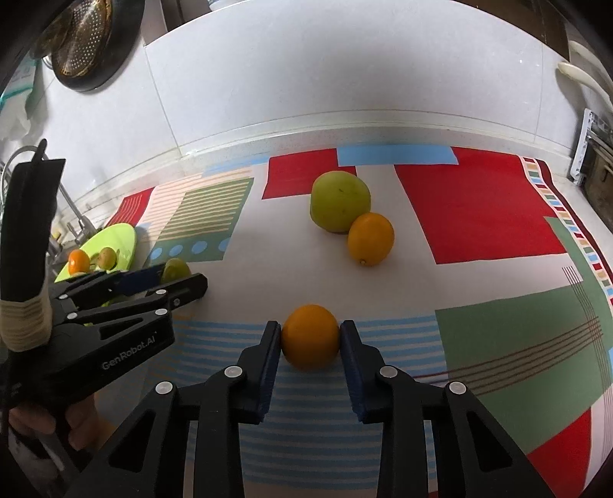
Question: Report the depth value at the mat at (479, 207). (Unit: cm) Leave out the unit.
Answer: 19.1

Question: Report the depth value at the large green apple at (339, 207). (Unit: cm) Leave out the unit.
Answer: 16.5

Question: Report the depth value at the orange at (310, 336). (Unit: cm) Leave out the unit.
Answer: 10.6

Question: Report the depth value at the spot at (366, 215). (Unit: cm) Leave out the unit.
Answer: 15.9

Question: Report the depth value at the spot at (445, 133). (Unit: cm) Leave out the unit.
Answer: 24.6

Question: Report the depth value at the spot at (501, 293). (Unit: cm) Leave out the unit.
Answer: 13.0

